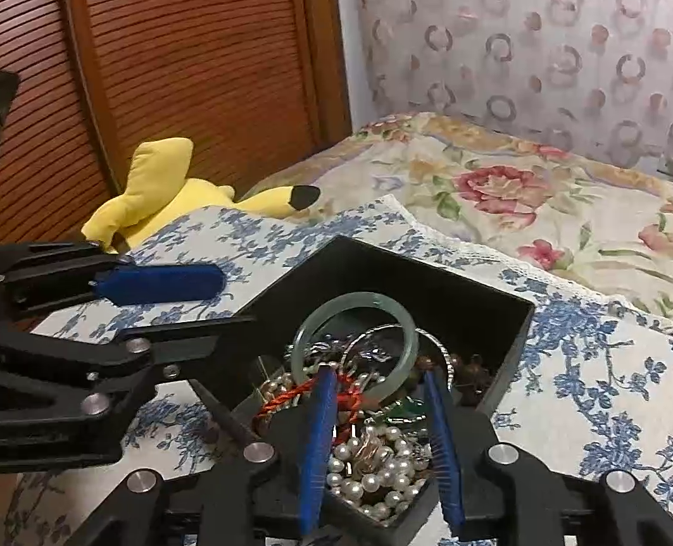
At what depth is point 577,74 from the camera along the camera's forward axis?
54.03 inches

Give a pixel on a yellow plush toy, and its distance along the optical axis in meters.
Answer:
(168, 198), 0.622 meters

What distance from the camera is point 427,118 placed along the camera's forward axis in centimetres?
125.1

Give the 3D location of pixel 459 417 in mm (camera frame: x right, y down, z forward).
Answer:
(30, 36, 89)

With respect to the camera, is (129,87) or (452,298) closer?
(452,298)

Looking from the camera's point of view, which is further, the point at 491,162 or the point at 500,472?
the point at 491,162

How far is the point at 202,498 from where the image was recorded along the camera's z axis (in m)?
0.067

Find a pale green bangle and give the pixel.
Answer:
[368,301]

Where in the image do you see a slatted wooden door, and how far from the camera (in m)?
[98,15], 0.577 m

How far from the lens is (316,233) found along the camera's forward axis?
356mm

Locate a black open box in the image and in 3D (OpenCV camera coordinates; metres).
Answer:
(509, 357), at (0.072, 0.036, 0.150)

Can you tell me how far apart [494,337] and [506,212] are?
74.7 cm

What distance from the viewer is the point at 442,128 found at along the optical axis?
1212 millimetres

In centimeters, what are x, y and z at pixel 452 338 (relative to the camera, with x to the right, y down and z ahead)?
(6.5, 3.6, 20.9)

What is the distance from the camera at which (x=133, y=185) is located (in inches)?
22.27

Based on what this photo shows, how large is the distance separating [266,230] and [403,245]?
1.148 feet

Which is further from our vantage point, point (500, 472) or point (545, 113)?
point (545, 113)

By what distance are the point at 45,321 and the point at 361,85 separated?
7.011ft

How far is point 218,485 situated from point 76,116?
2.974ft

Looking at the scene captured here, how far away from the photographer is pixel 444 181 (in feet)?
3.268

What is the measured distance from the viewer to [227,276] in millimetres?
331
